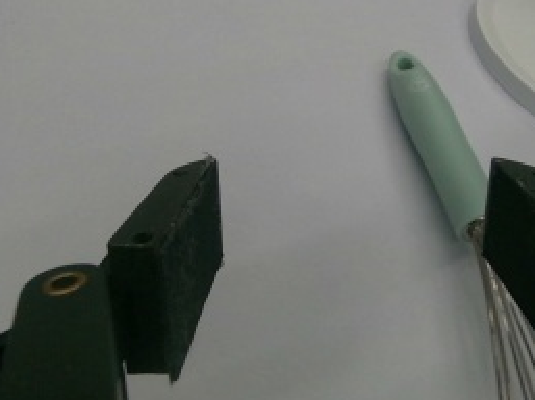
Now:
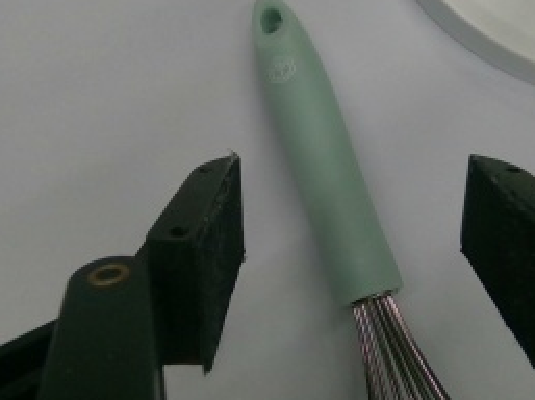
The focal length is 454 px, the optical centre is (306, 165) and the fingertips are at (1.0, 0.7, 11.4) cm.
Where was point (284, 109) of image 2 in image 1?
[417, 108]
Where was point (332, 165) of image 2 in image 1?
[454, 141]
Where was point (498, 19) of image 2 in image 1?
out of view
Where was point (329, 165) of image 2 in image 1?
[452, 140]
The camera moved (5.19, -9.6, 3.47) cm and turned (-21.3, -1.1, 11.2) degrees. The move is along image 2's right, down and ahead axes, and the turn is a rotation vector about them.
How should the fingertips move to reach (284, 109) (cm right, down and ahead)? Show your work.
Same point in image 1: (417, 108)
Lens distortion: small
Without the rotation = (417, 108) rotated by (21.3, 1.1, -11.2) degrees = (409, -107)
Disparity in y = -107 − 109 = -216 px
Pixels from centre = -107 − 165 = -272 px
Depth = (focal length × move down − pixels from centre × move ahead) ÷ disparity = (454 × (-9.6) − (-272) × 3.47) ÷ (-216) = (-4358.4 − (-943.84)) ÷ (-216) = -3414.56 ÷ (-216) = 15.8 cm
Right of the camera = (x − centre x) × depth ÷ focal length = (284 − 306) × 15.8 ÷ 454 = -0.8 cm
Down from the camera = (y − centre y) × depth ÷ focal length = (109 − 165) × 15.8 ÷ 454 = -1.9 cm
From the fingertips = (right, down, depth) − fingertips = (-0.8, -1.9, 15.8) − (1.0, 0.7, 11.4) = (-1.8, -2.6, 4.4) cm
Between the fingers? no
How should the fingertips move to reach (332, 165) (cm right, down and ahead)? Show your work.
Same point in image 1: (454, 141)
Lens distortion: small
Without the rotation = (454, 141) rotated by (21.3, 1.1, -11.2) degrees = (454, -74)
Disparity in y = -74 − 165 = -239 px
Pixels from centre = -74 − 165 = -239 px
Depth = (focal length × move down − pixels from centre × move ahead) ÷ disparity = (454 × (-9.6) − (-239) × 3.47) ÷ (-239) = (-4358.4 − (-829.33)) ÷ (-239) = -3529.07 ÷ (-239) = 14.8 cm
Right of the camera = (x − centre x) × depth ÷ focal length = (332 − 306) × 14.8 ÷ 454 = 0.8 cm
Down from the camera = (y − centre y) × depth ÷ focal length = (165 − 165) × 14.8 ÷ 454 = 0.0 cm
From the fingertips = (right, down, depth) − fingertips = (0.8, 0.0, 14.8) − (1.0, 0.7, 11.4) = (-0.2, -0.7, 3.4) cm
Between the fingers? no
